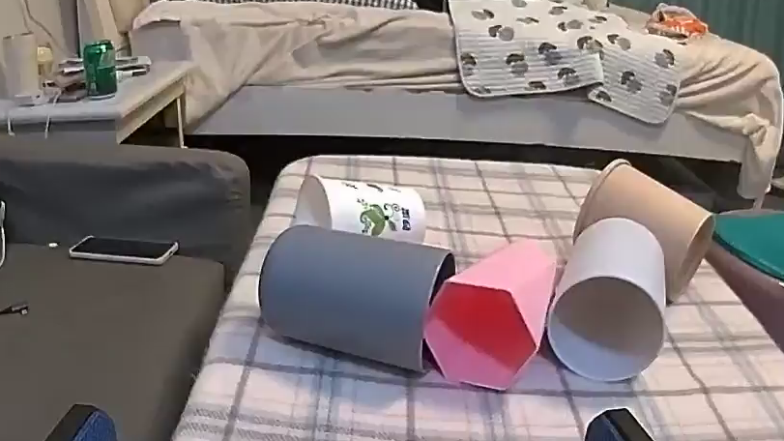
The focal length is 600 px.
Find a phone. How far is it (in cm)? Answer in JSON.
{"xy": [125, 250], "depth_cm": 86.2}
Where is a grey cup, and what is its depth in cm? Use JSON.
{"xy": [353, 293], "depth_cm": 31.6}
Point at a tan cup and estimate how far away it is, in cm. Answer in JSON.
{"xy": [647, 213], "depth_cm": 38.4}
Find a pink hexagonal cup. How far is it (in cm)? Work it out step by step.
Position in the image: (492, 321)
Edge pixels: (435, 298), (545, 322)
Apparent span = sqrt((545 - 435)^2 + (322 - 298)^2) = 113 px
Actual span: about 6.1 cm
Distance = focal length * actual span / apparent span = 600 * 6.1 / 113 = 32.4 cm
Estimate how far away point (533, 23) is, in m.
1.509
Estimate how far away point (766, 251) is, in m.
0.568
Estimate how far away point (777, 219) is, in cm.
64.9
